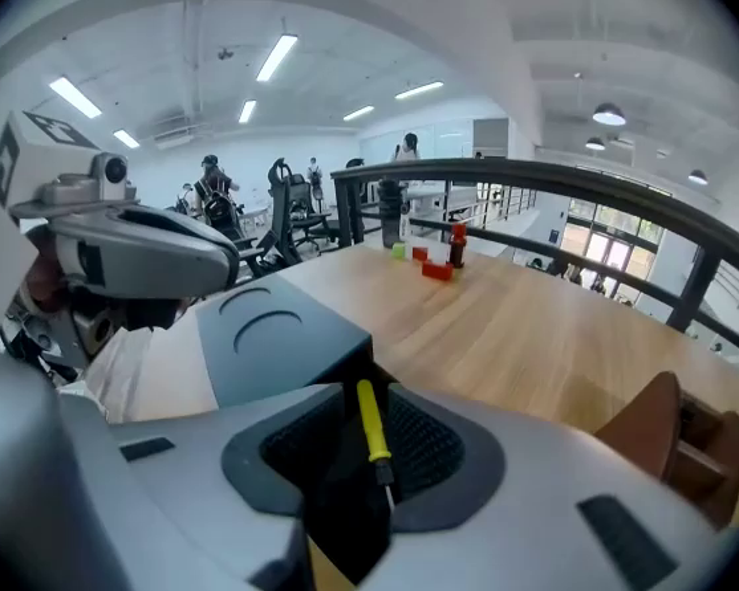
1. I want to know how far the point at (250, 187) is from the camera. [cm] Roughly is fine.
476
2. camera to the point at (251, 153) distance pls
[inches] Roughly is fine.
171
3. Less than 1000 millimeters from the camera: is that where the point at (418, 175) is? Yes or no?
Yes.
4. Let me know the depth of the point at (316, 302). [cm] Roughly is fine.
25
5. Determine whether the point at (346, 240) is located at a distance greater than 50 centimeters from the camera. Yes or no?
Yes.
